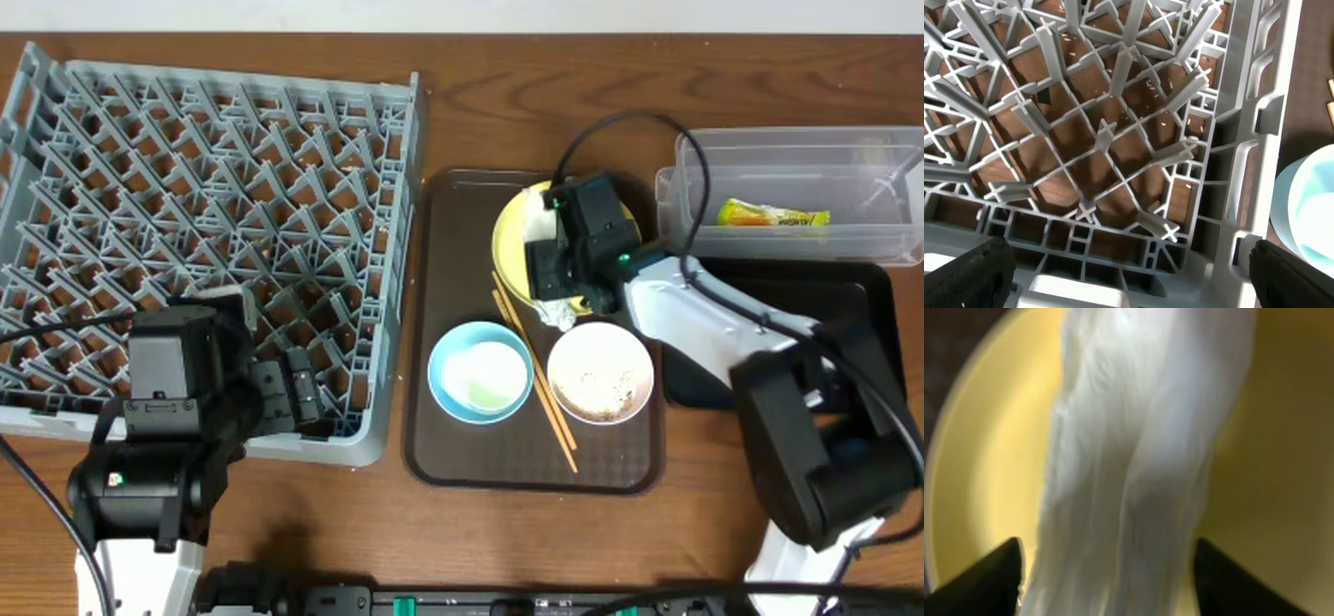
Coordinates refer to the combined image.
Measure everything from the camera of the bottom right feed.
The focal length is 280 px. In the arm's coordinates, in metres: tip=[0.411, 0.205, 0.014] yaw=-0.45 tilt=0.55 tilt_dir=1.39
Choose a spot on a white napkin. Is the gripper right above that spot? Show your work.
White napkin: pixel (1132, 452)
Spot straight below the gripper: (1108, 555)
Gap right in the image ≈ 0.009 m
Gap up in the image ≈ 0.039 m
Image right, in the arm's axes = (cos(yaw), sin(yaw)) = (cos(-0.45), sin(-0.45)) = (0.900, -0.435)
Image up, in the arm's axes = (-sin(yaw), cos(yaw)) = (0.435, 0.900)
Move = gap right × image right + gap up × image up = 0.009 × (0.900, -0.435) + 0.039 × (0.435, 0.900) = (0.025, 0.031) m
Target = tip + move = (0.411, 0.205) + (0.025, 0.031) = (0.436, 0.236) m
Distance to move = √(0.025² + 0.031²) = 0.040 m
Lined up (within 0.02 m)? 0.040 ≥ 0.02, so no
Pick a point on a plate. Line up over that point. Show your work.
Plate: pixel (1286, 452)
Spot straight below the gripper: (1108, 555)
Gap right in the image ≈ 0.070 m
Gap up in the image ≈ 0.039 m
Image right, in the arm's axes = (cos(yaw), sin(yaw)) = (cos(-0.45), sin(-0.45)) = (0.900, -0.435)
Image up, in the arm's axes = (-sin(yaw), cos(yaw)) = (0.435, 0.900)
Move = gap right × image right + gap up × image up = 0.070 × (0.900, -0.435) + 0.039 × (0.435, 0.900) = (0.080, 0.005) m
Target = tip + move = (0.411, 0.205) + (0.080, 0.005) = (0.491, 0.210) m
Distance to move = √(0.080² + 0.005²) = 0.080 m
Lined up before moving (within 0.02 m)? 0.080 ≥ 0.02, so no
